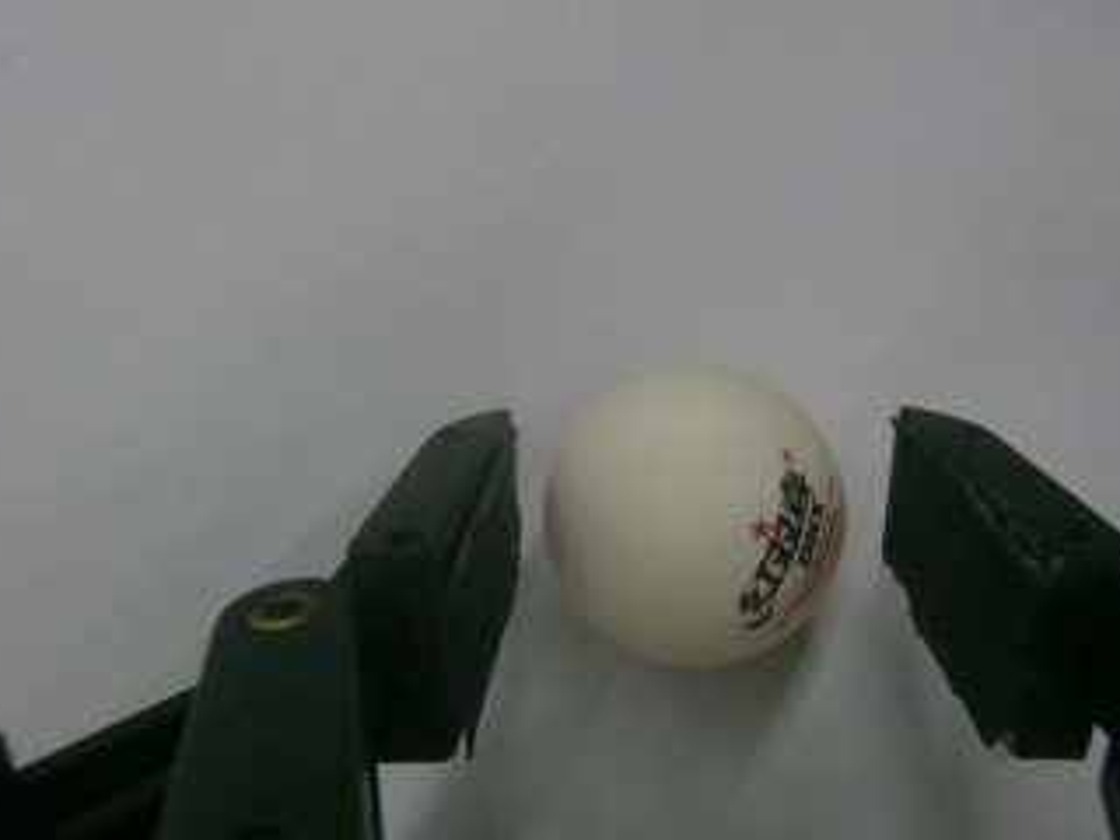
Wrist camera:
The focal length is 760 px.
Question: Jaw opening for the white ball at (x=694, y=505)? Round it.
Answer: Around 3 centimetres across.

